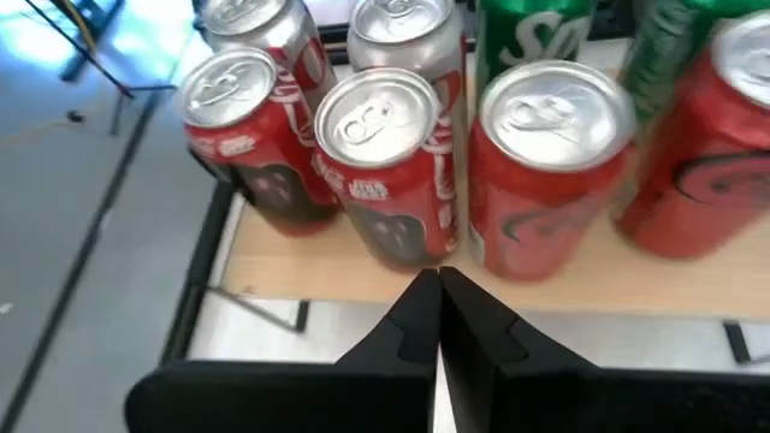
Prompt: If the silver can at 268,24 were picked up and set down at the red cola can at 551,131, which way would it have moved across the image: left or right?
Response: Right

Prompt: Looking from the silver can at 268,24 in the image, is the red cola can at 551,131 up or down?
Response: Down

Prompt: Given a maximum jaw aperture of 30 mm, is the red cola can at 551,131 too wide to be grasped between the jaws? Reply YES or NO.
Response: YES

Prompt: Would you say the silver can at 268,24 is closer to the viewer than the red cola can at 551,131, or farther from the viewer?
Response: Farther

